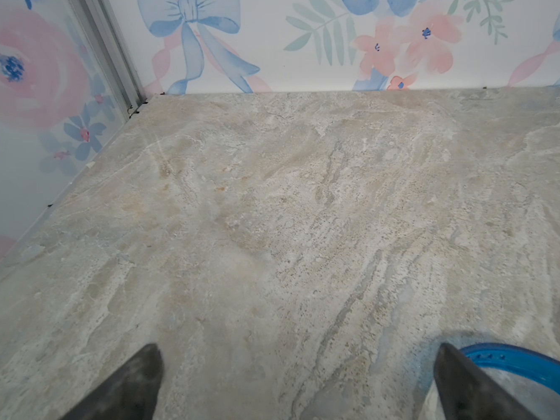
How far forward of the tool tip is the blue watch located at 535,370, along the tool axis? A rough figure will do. approx. 1 inch
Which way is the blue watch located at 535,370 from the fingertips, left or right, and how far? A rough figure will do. 5 inches to the right
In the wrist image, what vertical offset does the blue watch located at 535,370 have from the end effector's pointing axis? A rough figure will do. 2 inches down
